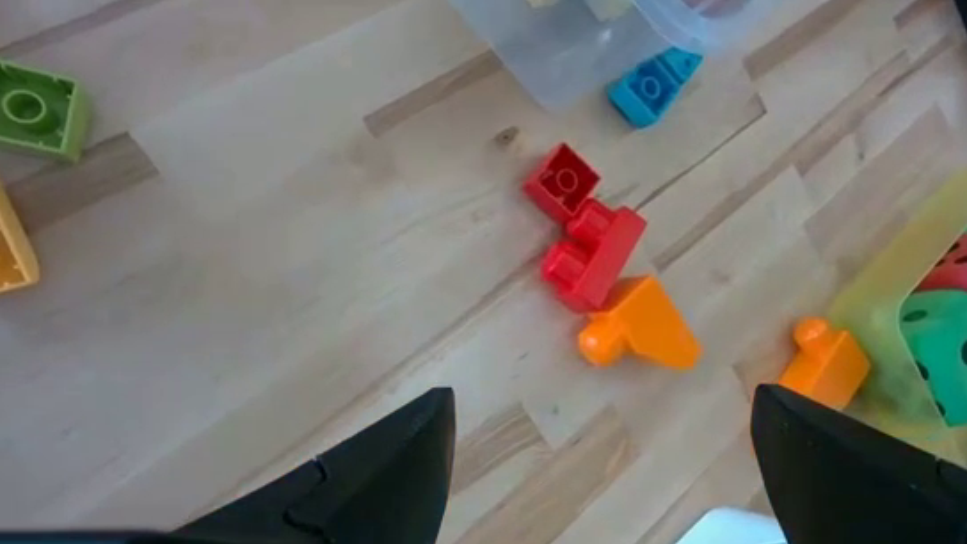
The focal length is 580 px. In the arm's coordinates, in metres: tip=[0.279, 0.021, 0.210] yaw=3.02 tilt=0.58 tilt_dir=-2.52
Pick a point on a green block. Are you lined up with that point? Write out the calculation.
Green block: at (36, 104)
Spot straight below the gripper: (398, 354)
Offset right in the image ≈ -0.151 m
Offset up in the image ≈ 0.107 m
Image right, in the arm's axes = (cos(yaw), sin(yaw)) = (cos(3.02), sin(3.02)) = (-0.993, 0.121)
Image up, in the arm's axes = (-sin(yaw), cos(yaw)) = (-0.121, -0.993)
Move = offset right × image right + offset up × image up = -0.151 × (-0.993, 0.121) + 0.107 × (-0.121, -0.993) = (0.137, -0.125) m
Goal = tip + move = (0.279, 0.021) + (0.137, -0.125) = (0.416, -0.104) m
Distance to move = √(0.137² + (-0.125)²) = 0.185 m
Lined up (within 0.02 m)? 0.185 ≥ 0.02, so no
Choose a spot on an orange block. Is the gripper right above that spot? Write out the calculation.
Orange block: at (640, 326)
Spot straight below the gripper: (398, 354)
Offset right in the image ≈ 0.135 m
Offset up in the image ≈ 0.015 m
Image right, in the arm's axes = (cos(yaw), sin(yaw)) = (cos(3.02), sin(3.02)) = (-0.993, 0.121)
Image up, in the arm's axes = (-sin(yaw), cos(yaw)) = (-0.121, -0.993)
Move = offset right × image right + offset up × image up = 0.135 × (-0.993, 0.121) + 0.015 × (-0.121, -0.993) = (-0.136, 0.001) m
Goal = tip + move = (0.279, 0.021) + (-0.136, 0.001) = (0.143, 0.022) m
Distance to move = √((-0.136)² + 0.001²) = 0.136 m
Lined up (within 0.02 m)? 0.136 ≥ 0.02, so no
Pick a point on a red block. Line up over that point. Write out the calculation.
Red block: at (583, 260)
Spot straight below the gripper: (398, 354)
Offset right in the image ≈ 0.100 m
Offset up in the image ≈ 0.054 m
Image right, in the arm's axes = (cos(yaw), sin(yaw)) = (cos(3.02), sin(3.02)) = (-0.993, 0.121)
Image up, in the arm's axes = (-sin(yaw), cos(yaw)) = (-0.121, -0.993)
Move = offset right × image right + offset up × image up = 0.100 × (-0.993, 0.121) + 0.054 × (-0.121, -0.993) = (-0.106, -0.042) m
Goal = tip + move = (0.279, 0.021) + (-0.106, -0.042) = (0.173, -0.021) m
Distance to move = √((-0.106)² + (-0.042)²) = 0.114 m
Lined up before moving (within 0.02 m)? 0.114 ≥ 0.02, so no
